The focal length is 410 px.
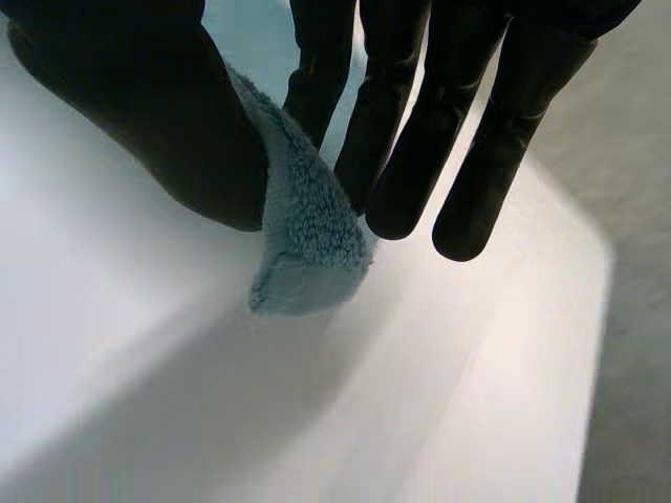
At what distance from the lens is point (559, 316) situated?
0.45 meters

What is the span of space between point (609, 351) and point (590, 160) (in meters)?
0.34

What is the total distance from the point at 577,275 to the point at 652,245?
17.9 cm

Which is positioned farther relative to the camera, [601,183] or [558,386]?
[601,183]

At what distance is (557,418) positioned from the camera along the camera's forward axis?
371 millimetres

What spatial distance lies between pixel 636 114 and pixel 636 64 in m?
0.06

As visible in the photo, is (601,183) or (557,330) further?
(601,183)

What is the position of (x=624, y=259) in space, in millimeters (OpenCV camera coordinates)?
(455, 18, 636)

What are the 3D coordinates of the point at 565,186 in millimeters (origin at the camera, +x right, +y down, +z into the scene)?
(363, -96, 636)

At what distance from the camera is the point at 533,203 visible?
22.96 inches

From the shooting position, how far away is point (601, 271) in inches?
22.51

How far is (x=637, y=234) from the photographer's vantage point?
0.61 meters

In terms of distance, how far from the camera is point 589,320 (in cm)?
48.5

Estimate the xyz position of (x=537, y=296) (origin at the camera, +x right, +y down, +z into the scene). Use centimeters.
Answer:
(22.6, 5.3, 45.3)

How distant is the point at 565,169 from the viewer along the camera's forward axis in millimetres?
626

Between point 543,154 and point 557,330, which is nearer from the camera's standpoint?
point 557,330

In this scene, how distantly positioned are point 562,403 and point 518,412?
2.66 inches

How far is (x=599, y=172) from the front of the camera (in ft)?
1.98

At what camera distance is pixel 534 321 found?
423 millimetres

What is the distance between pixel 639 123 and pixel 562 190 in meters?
0.13

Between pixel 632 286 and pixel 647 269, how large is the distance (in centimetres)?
3.5
